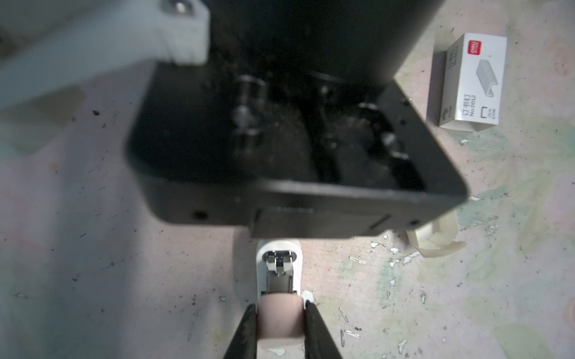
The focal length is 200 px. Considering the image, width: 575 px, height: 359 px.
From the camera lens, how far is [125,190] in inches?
5.45

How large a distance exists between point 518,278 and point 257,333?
21.4cm

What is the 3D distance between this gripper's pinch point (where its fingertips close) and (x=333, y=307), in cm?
7.4

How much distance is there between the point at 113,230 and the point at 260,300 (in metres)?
0.118

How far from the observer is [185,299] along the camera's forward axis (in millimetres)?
142

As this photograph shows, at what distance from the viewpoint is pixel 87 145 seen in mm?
136

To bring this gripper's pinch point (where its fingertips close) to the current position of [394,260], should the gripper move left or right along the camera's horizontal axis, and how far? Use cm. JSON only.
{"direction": "right", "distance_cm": 8.7}

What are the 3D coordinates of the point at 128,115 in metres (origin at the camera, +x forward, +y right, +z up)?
(0.138, -0.104, 0.051)

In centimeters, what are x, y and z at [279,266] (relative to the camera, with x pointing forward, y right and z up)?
(10.5, 0.0, -3.5)

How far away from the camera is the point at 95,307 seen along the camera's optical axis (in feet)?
0.453

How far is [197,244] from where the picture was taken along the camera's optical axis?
0.142m

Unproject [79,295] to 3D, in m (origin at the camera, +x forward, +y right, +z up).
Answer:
(0.137, -0.137, -0.063)

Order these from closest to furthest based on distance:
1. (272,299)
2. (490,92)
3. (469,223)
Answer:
(272,299) < (490,92) < (469,223)

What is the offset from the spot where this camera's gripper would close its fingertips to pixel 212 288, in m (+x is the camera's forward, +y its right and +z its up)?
(0.049, -0.047, -0.011)

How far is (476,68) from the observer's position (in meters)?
0.135

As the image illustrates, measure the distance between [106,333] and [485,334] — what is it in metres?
0.284

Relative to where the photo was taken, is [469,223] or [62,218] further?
[469,223]

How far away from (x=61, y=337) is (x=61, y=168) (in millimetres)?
108

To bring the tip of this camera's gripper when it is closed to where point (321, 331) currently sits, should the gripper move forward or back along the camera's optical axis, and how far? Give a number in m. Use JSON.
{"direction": "back", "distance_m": 0.020}

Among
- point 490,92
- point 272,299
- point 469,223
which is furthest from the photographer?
point 469,223

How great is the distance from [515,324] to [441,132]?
6.11 inches

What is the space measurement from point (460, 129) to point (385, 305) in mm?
135

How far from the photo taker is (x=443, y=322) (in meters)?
0.156

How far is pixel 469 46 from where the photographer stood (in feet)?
0.442

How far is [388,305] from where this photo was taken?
15.3 centimetres

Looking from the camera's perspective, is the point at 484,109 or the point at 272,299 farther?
the point at 484,109
